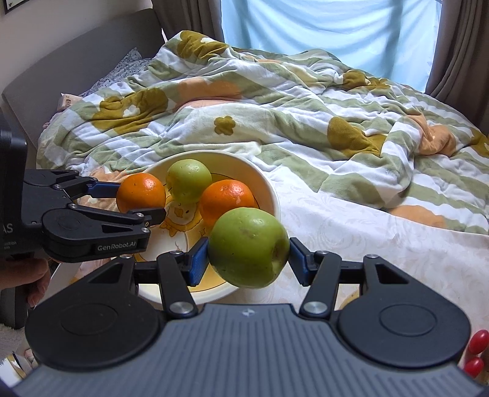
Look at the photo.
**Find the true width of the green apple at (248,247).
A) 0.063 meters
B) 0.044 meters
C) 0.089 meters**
B

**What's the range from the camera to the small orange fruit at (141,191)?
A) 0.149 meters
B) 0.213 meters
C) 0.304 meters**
B

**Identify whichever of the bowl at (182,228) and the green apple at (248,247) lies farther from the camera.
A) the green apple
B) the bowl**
B

